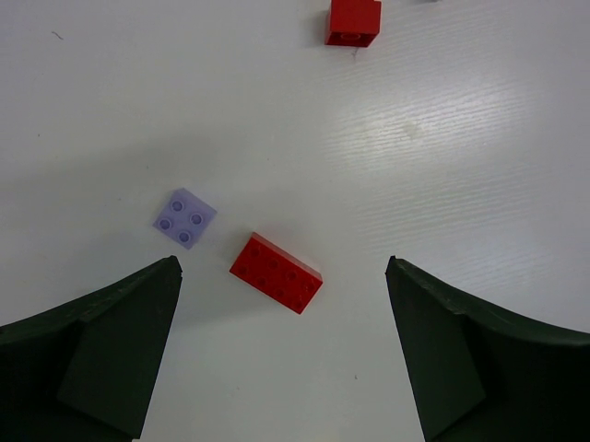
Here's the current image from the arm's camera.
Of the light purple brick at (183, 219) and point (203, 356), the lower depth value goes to the light purple brick at (183, 219).
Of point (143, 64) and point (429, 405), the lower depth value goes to point (429, 405).
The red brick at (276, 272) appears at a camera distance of 10.5 in.
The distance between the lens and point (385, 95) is 10.4 in.
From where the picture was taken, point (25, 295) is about 11.1 in away.
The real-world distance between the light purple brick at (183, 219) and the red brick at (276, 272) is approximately 3.0 in.
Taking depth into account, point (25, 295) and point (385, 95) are 12.5 in apart.
